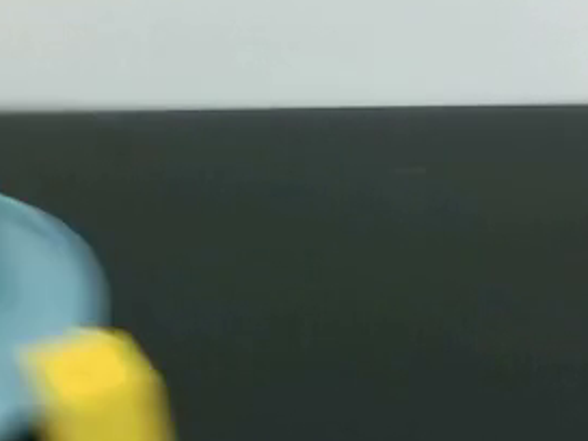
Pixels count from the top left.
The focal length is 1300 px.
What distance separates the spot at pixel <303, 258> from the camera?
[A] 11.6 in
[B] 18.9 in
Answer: [B]
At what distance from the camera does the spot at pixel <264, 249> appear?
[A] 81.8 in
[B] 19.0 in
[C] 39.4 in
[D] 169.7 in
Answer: [B]
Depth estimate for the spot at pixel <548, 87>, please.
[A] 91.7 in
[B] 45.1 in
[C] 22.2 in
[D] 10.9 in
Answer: [C]
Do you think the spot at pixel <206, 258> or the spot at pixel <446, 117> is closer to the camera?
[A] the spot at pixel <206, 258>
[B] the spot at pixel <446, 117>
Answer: [A]
